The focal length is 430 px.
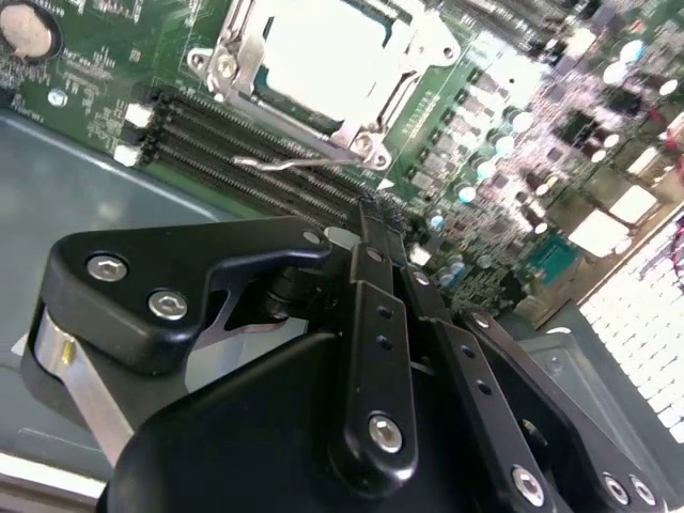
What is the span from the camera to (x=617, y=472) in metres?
0.08

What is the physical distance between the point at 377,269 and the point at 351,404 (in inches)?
2.05

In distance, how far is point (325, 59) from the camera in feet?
0.58

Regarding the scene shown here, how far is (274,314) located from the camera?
0.355 feet

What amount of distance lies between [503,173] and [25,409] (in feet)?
0.68

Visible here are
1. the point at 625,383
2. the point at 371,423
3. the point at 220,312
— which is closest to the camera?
the point at 371,423

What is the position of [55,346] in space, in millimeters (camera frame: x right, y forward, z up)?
(-50, 73, -16)

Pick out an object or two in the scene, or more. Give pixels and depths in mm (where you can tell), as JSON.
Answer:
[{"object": "thin wire locking lever", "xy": [286, 162]}, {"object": "cpu cover", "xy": [242, 44], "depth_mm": 176}]

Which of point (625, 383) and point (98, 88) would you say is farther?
point (98, 88)

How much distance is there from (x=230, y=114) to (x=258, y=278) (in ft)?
0.39

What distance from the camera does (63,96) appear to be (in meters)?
0.19

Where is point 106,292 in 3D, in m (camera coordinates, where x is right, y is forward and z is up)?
(-0.038, 0.068, -0.006)

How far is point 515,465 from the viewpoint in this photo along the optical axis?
0.07m

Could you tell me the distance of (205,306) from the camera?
7.6cm

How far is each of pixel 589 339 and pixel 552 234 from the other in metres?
0.06

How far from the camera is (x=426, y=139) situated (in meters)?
0.20

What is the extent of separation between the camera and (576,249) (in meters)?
0.22

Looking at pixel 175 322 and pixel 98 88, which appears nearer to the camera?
pixel 175 322
